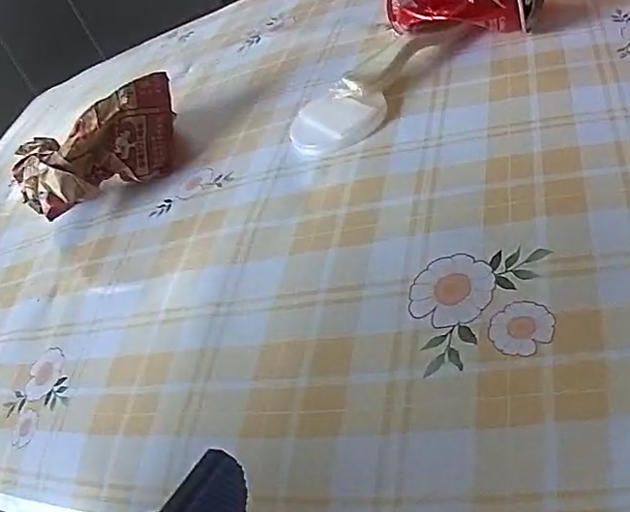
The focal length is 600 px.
### i need the depth for pixel column 437, row 373
230 millimeters

### what is distance of pixel column 591, row 112 to the camera
293 millimeters

### the depth at pixel column 65, row 167?
411 millimeters

